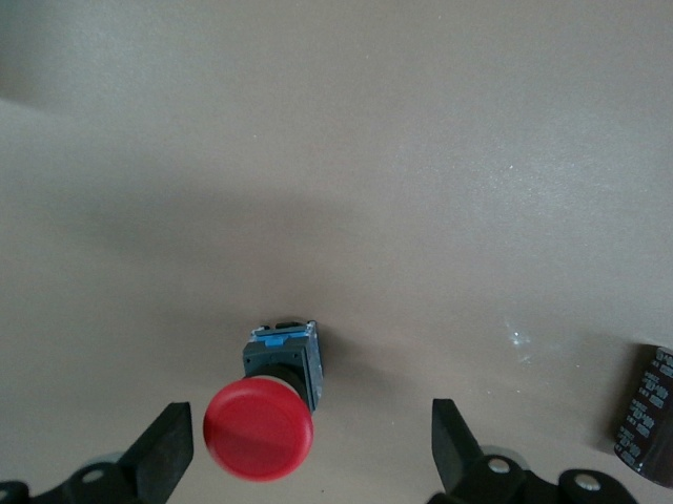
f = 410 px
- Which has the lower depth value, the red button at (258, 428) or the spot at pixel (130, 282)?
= red button at (258, 428)
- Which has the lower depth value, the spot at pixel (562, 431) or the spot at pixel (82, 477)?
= spot at pixel (82, 477)
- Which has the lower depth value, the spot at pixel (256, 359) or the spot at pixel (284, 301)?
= spot at pixel (256, 359)
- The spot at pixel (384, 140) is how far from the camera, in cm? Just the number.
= 19.6
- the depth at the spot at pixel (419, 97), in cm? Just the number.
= 19.3
